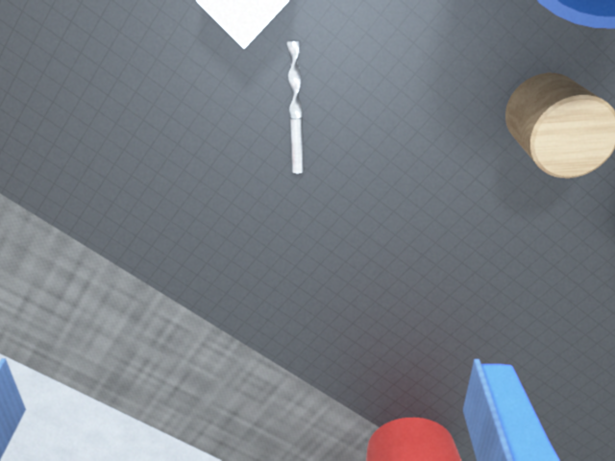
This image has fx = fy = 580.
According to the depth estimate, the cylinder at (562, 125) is 8.3 inches from the camera.
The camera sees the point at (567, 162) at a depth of 8.6 inches.
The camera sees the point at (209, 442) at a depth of 14.0 inches.
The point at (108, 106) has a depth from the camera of 10.1 inches.
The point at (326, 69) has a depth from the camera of 9.7 inches.
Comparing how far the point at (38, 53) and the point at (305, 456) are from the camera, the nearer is the point at (38, 53).
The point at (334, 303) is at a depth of 11.9 inches.
